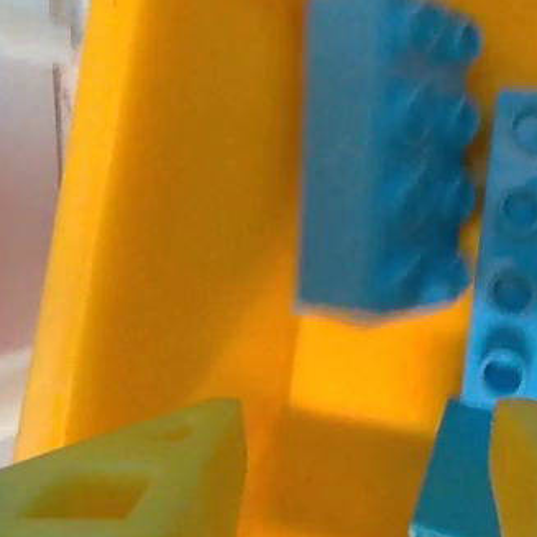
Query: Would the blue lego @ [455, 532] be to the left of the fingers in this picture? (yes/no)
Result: no
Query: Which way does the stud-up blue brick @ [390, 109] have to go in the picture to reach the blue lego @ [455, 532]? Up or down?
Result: down
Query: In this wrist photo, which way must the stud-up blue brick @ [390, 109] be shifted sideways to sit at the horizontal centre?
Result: left
